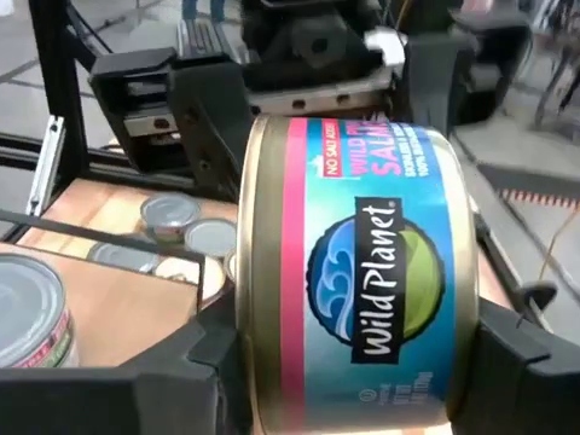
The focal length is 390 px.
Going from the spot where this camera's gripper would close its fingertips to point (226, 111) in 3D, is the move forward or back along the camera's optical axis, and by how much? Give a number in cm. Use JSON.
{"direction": "forward", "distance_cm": 4.9}

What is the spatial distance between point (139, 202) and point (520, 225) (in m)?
2.54

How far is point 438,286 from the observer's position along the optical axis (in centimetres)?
6.8

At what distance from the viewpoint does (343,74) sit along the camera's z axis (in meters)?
0.17

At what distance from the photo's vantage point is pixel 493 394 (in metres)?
0.07

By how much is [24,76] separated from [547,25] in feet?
16.91

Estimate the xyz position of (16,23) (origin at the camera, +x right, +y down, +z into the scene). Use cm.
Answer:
(-253.9, -180.2, 373.1)

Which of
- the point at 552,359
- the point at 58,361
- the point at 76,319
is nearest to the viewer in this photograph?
the point at 552,359

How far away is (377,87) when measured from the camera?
0.582 ft

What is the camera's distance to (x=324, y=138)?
8.3cm

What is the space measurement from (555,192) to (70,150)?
11.030ft

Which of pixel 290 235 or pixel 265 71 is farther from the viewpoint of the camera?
pixel 265 71

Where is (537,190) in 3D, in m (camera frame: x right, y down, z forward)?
(1.922, -0.212, 2.942)

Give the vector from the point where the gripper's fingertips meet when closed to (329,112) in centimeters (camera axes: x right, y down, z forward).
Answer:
(0.3, -6.9, 7.7)

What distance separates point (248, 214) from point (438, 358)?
0.142ft

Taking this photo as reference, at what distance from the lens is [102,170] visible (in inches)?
26.48

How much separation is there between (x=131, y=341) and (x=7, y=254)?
0.317 ft

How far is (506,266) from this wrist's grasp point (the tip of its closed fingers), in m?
0.65

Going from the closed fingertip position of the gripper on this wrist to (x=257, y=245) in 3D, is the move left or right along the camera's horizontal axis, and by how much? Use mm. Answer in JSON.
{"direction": "left", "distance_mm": 21}

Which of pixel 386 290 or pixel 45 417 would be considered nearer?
pixel 45 417

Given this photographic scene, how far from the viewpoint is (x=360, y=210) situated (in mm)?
72

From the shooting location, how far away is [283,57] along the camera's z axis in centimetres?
17.0

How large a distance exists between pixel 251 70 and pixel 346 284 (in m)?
0.13

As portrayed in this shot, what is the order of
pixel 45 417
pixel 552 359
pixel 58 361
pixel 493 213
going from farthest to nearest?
1. pixel 493 213
2. pixel 58 361
3. pixel 552 359
4. pixel 45 417

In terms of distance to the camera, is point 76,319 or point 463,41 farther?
point 76,319

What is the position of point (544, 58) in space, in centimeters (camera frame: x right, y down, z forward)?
(302.9, -189.4, 449.5)

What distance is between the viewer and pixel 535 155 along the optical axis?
3.51 m
